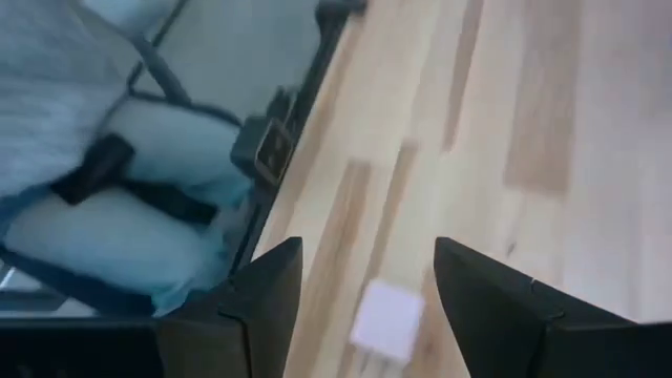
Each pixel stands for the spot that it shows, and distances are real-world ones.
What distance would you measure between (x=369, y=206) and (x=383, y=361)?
4.59 inches

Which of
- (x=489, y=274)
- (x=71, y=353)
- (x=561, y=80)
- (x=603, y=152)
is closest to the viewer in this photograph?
(x=71, y=353)

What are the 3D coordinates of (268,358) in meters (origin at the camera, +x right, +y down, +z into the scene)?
(-0.015, 0.035, 0.072)

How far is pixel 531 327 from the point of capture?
61 mm

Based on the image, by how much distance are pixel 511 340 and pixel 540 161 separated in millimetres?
245

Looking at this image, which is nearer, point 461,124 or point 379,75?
point 461,124

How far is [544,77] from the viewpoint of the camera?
0.987 ft

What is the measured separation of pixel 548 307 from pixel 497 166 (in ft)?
0.772

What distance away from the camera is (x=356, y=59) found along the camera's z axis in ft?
1.170

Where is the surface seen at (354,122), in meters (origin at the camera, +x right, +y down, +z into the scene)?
(0.016, -0.065, 0.324)

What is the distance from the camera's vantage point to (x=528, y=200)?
25.9cm

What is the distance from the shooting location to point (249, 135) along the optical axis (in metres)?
0.272

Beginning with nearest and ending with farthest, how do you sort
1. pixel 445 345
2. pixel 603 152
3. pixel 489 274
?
pixel 489 274 < pixel 445 345 < pixel 603 152

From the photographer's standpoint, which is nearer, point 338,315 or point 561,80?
point 338,315

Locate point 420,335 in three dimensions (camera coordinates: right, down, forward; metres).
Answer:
(0.058, 0.100, 0.236)

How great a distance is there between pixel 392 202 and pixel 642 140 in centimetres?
19.7

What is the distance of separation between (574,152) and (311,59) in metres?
0.265

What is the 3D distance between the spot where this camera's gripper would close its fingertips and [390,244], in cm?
16.3

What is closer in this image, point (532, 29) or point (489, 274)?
point (489, 274)

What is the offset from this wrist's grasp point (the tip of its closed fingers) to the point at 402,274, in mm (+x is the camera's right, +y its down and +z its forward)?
(38, 44, 147)

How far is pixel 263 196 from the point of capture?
1.008 feet

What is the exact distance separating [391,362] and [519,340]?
190 millimetres

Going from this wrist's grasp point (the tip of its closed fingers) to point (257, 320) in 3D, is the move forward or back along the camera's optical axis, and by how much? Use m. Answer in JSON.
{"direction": "back", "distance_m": 0.045}

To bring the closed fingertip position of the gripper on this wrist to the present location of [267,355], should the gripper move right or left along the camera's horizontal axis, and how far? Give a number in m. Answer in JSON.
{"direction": "left", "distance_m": 0.025}

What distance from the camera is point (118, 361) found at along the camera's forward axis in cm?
3.6

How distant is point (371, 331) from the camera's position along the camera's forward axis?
223 mm

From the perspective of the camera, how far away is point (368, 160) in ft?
0.996
